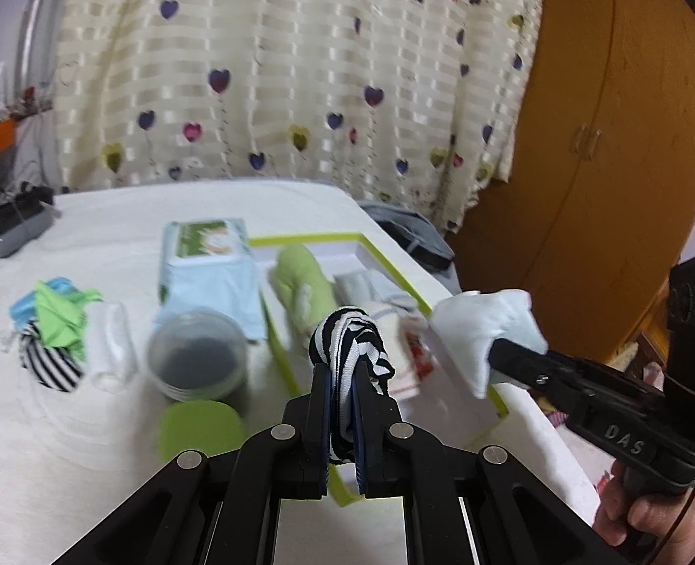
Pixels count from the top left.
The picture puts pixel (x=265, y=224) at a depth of 42.5 cm.
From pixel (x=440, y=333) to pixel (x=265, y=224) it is 32.8 cm.
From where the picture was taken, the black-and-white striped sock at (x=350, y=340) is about 11.8 cm away.
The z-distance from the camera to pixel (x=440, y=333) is 17.2 cm.
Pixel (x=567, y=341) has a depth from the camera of 75.2 cm.
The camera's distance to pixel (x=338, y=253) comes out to 38.7 cm.
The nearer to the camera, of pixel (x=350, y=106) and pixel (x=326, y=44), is pixel (x=326, y=44).
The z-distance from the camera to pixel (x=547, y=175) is 75.9 cm.
